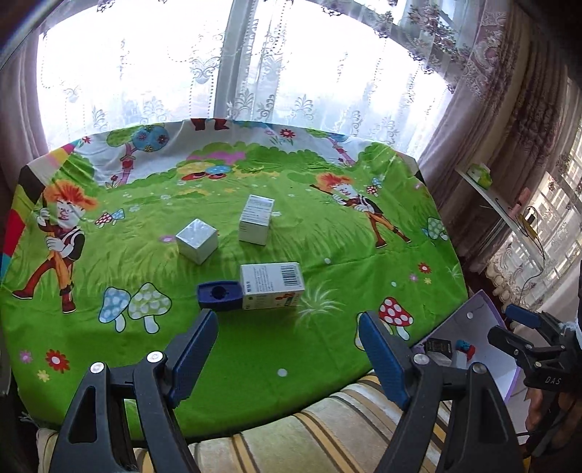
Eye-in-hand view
Prompt: Would rotating the camera to the right push the purple-rimmed white storage box seen at x=473, y=320 further from the centre of view?
Response: no

Prompt: Compared with panning right, does panning the camera left carry less or more chance of the silver cube box seen at x=197, y=245 blocking the middle of the view?
Response: more

